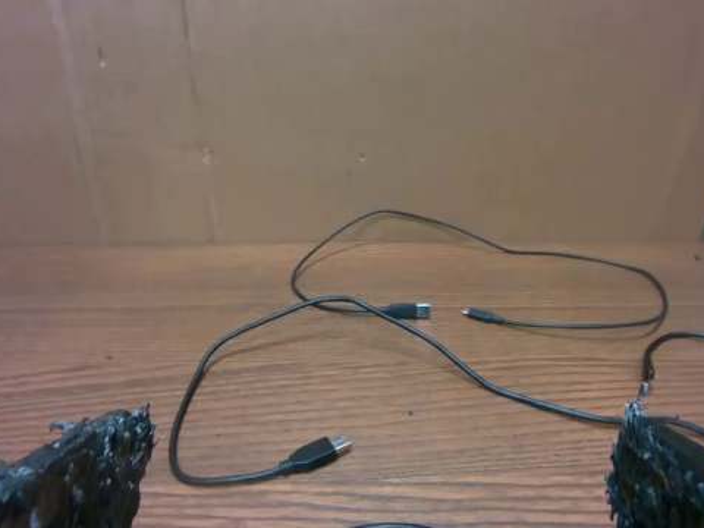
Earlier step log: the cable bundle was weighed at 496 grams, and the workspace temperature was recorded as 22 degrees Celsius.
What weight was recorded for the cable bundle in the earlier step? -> 496 grams
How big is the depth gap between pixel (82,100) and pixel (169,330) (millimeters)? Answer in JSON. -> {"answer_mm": 114}
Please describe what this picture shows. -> Dark cables with metal-tipped connectors lie in loose curves on a wood-grain surface in front of a plain brown backdrop, with two dark, rough-textured gripper fingers at the lower corners.
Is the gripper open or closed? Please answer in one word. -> Open
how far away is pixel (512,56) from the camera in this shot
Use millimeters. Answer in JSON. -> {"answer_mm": 532}
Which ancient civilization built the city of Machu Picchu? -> Machu Picchu was built by the Inca civilization.
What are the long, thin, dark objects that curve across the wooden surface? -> Cables with plugs.
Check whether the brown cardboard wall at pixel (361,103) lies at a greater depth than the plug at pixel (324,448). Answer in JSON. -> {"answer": true}
